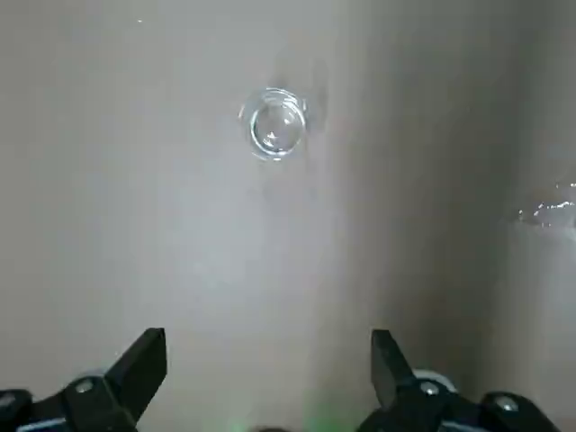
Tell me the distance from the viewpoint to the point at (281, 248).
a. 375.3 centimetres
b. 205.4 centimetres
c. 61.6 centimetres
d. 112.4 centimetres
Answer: c
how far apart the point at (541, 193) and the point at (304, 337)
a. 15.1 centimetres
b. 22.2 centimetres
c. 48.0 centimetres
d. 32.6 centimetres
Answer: c
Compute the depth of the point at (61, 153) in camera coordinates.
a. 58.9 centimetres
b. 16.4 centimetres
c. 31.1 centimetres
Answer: a
